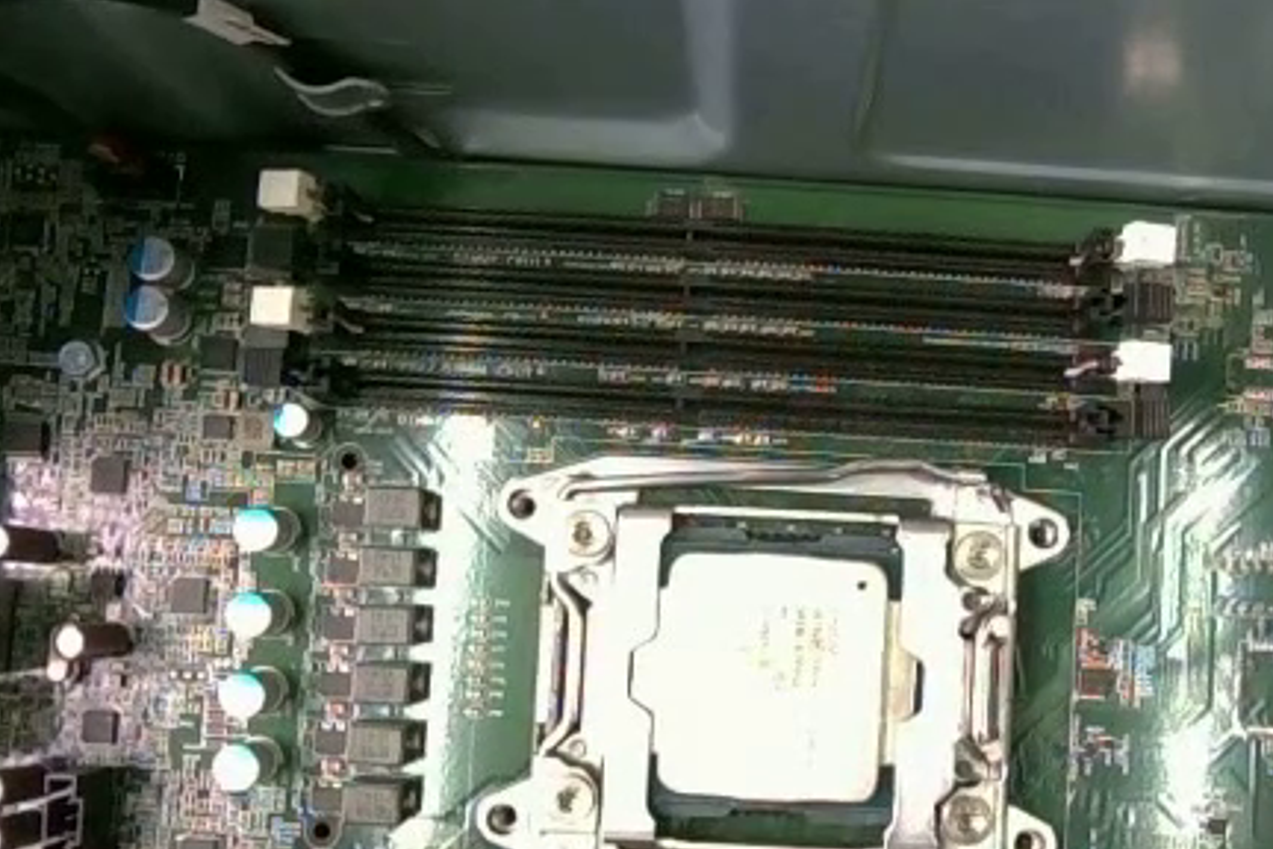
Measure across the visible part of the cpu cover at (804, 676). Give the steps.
Physical size: about 8.3 cm
Edges: (538, 666), (1012, 684)
Apparent size = sqrt((1012 - 538)^2 + (684 - 666)^2) = 474 px
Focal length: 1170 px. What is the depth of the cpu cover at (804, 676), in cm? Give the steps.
Depth = focal length * physical size / apparent size = 1170 * 8.3 / 474 = 20.5 cm
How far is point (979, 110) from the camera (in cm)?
18.7
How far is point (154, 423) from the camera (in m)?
0.210
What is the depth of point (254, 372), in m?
0.193
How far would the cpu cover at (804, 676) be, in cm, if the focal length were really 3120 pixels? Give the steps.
Depth = focal length * physical size / apparent size = 3120 * 8.3 / 474 = 54.6 cm
